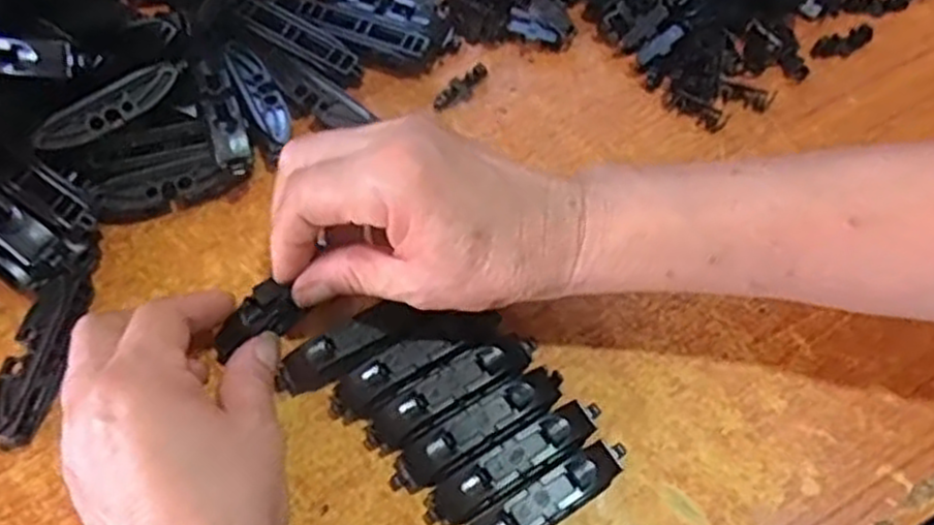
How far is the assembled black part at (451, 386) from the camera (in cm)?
34.7
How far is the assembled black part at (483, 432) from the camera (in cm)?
34.0
